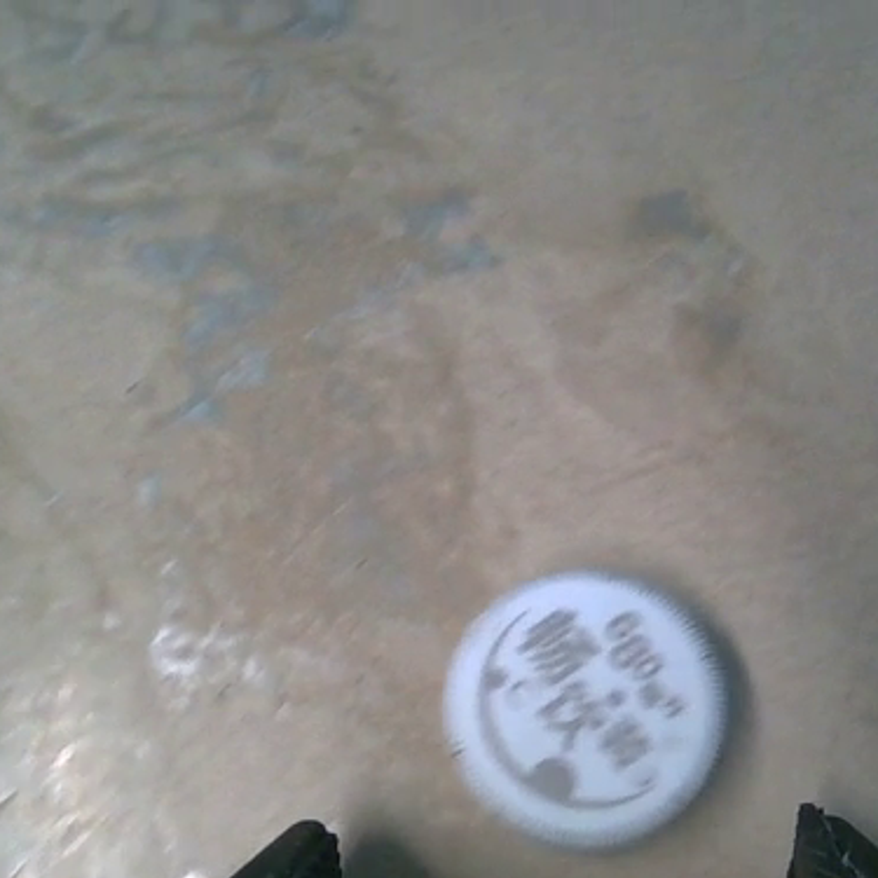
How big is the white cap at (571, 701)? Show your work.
Actual size ≈ 3.2 cm
Endpoints: (459, 646), (711, 771)
Apparent size = √((711 - 459)² + (771 - 646)²) = 281 px
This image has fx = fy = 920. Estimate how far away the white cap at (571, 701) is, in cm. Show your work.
Depth = focal length · actual size / apparent size = 920 · 3.2 / 281 = 10.5 cm
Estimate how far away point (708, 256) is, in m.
0.125
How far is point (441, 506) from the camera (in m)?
0.113
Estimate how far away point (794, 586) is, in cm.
11.1
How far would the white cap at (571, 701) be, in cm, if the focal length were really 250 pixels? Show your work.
Depth = focal length · actual size / apparent size = 250 · 3.2 / 281 = 2.8 cm
